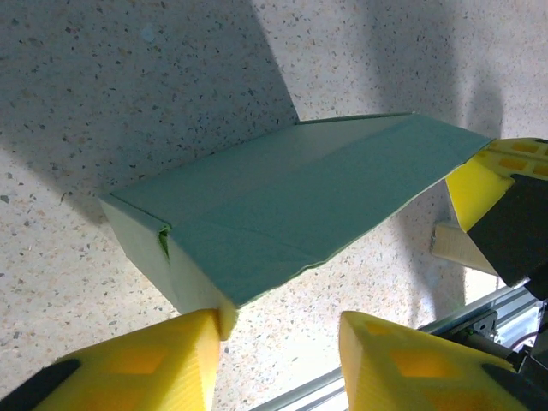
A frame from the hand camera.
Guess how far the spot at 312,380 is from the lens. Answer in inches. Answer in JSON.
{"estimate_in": 12.3}
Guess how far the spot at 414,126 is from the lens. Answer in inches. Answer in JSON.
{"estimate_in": 6.4}
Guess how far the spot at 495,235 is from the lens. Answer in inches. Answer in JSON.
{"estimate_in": 5.9}
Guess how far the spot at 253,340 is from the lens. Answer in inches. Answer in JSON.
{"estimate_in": 10.5}
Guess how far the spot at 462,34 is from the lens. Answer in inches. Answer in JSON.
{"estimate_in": 14.1}
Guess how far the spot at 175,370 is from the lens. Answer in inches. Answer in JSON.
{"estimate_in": 2.4}
